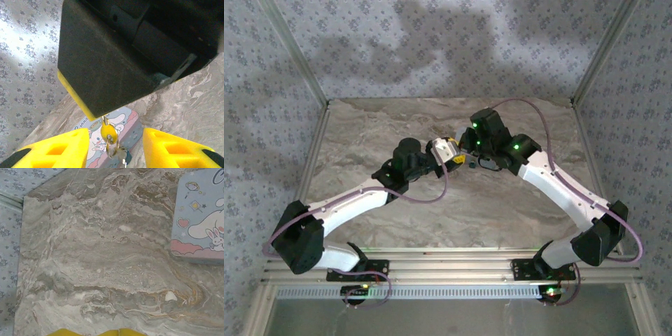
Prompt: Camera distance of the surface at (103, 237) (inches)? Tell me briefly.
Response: 18.4 in.

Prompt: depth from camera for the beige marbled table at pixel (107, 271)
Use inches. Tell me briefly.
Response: Estimated at 17.3 in.

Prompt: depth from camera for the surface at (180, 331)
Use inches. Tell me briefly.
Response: 12.5 in, roughly.

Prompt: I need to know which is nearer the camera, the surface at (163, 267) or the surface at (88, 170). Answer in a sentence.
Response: The surface at (163, 267) is the nearer one.

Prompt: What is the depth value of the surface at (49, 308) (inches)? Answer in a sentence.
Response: The surface at (49, 308) sits about 20.8 in away.

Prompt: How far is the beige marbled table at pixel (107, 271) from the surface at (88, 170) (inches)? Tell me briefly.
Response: Close to 11.8 in.

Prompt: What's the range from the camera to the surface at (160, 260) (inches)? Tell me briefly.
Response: Approximately 14.5 in.

